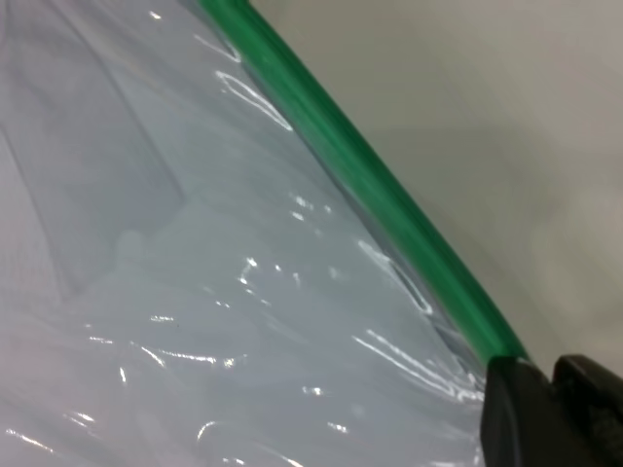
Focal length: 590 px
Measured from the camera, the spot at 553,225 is 6.7 in away.
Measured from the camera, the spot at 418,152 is 7.4 in away.
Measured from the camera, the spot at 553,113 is 7.0 in away.
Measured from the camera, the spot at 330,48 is 8.2 in away.
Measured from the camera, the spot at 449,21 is 7.8 in away.
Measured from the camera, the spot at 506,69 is 7.3 in away.
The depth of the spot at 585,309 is 6.4 in.
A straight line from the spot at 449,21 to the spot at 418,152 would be 1.9 in long.
